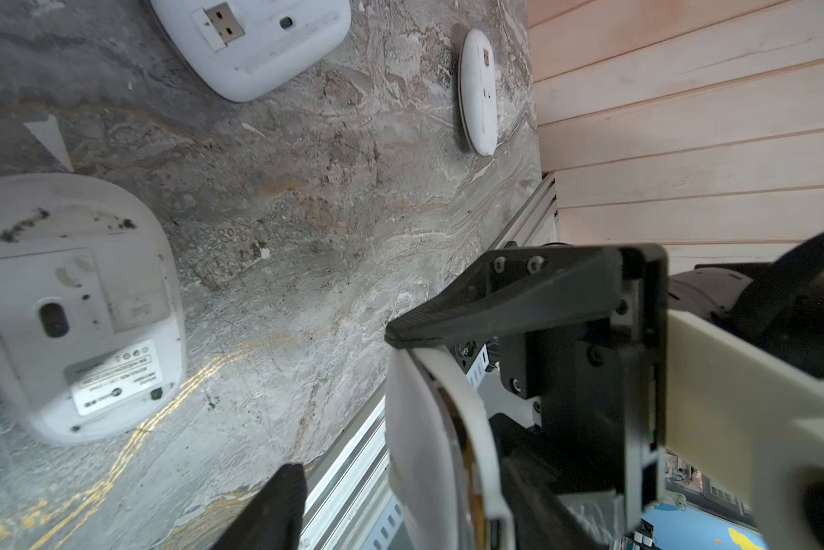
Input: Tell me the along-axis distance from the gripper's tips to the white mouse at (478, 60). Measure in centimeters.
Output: 30.9 centimeters.
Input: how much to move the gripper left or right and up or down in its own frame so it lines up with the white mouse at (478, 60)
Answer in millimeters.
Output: Go 74 millimeters right and 136 millimeters up.
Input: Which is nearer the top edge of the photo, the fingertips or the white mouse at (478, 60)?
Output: The white mouse at (478, 60) is closer to the top edge than the fingertips.
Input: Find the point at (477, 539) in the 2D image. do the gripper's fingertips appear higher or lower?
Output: In the 2D image, the gripper's fingertips appear higher than the point at (477, 539).
